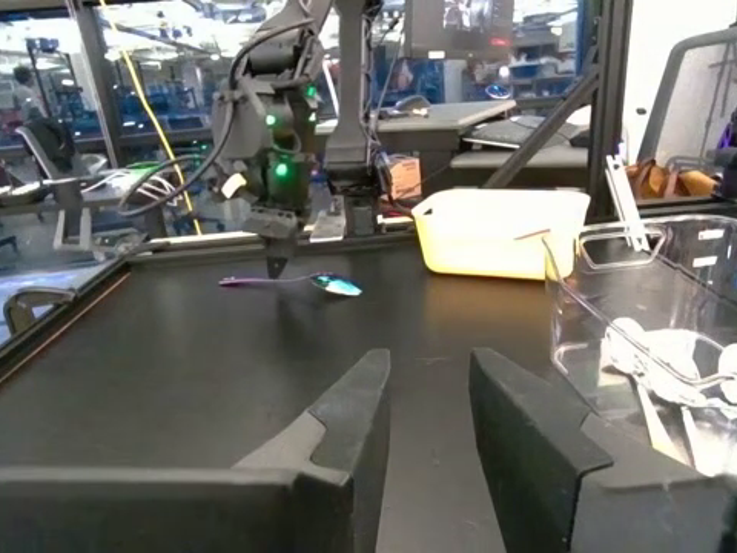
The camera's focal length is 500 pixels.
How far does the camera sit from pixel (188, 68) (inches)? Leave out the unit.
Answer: 134.0
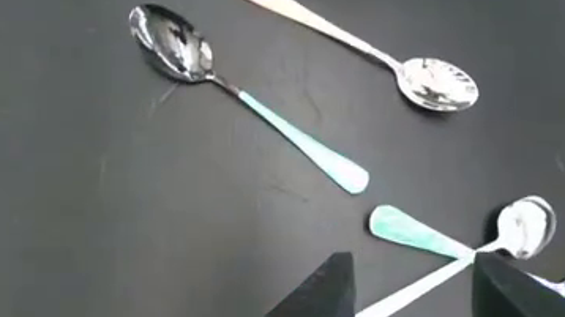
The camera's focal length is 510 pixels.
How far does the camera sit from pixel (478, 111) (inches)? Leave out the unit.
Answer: 13.5
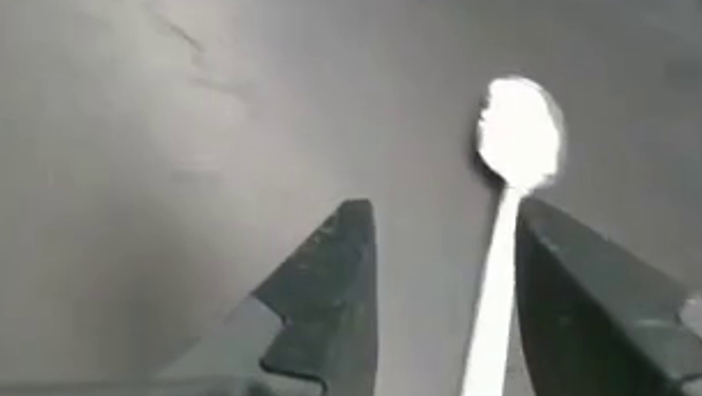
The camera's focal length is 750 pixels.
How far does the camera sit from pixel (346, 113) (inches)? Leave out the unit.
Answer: 12.4
